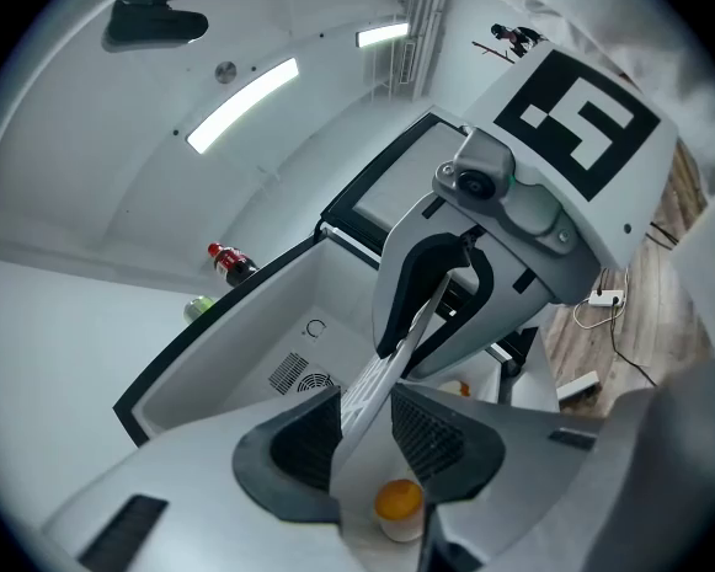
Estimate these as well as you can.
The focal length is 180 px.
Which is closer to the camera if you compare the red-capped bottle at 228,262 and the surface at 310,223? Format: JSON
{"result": "red-capped bottle at 228,262"}
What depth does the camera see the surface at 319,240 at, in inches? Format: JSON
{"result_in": 12.9}
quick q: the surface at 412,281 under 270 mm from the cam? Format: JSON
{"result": true}
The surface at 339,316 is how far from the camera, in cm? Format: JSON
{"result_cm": 46.6}
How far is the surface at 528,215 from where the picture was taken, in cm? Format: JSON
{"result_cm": 8.0}
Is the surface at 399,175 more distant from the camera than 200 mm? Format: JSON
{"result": true}
